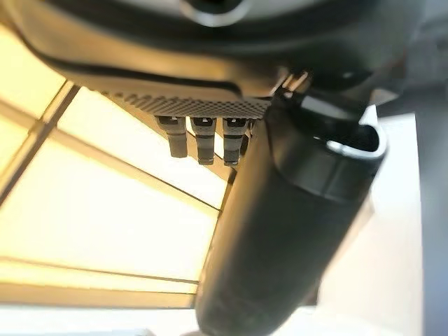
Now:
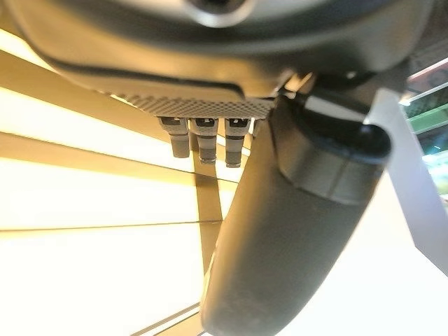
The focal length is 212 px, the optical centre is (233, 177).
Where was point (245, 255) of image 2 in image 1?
moved
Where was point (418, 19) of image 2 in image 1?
on the gripper
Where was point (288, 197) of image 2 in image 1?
on the gripper
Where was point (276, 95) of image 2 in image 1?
on the gripper
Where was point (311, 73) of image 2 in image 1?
on the gripper
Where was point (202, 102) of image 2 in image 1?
on the gripper
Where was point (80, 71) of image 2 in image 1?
on the gripper
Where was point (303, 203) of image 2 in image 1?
on the gripper
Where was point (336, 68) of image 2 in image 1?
on the gripper
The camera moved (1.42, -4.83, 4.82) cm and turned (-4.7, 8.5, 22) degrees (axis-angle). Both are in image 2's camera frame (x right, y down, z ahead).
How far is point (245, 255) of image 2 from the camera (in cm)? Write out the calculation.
In image 1: it moved, so can't triangulate
Depth by eye ≈ 6.9 cm
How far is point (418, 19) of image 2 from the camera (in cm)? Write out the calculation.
In image 1: it moves with the camera, so can't triangulate
Depth by eye ≈ 3.9 cm
